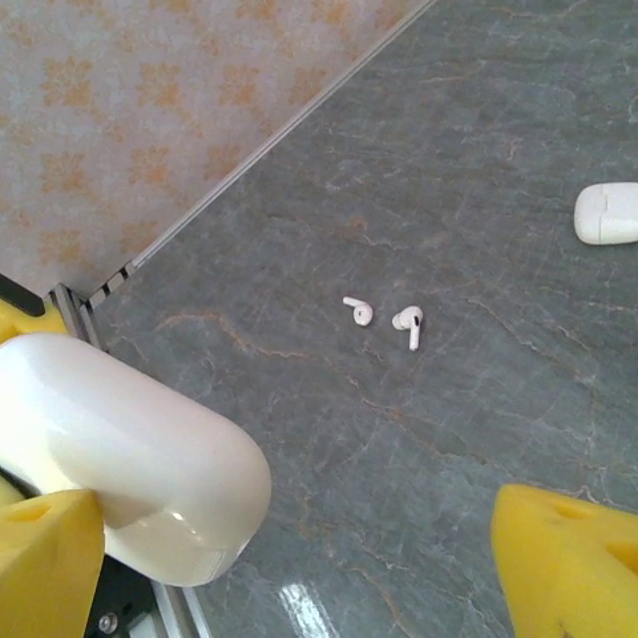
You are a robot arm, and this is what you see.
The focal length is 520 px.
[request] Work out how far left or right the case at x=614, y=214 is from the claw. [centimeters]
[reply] Right: 20.6 cm
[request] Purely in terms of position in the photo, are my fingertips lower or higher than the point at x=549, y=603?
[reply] Higher
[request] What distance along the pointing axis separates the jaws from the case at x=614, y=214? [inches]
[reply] 10.3 in
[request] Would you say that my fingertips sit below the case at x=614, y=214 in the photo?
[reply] Yes
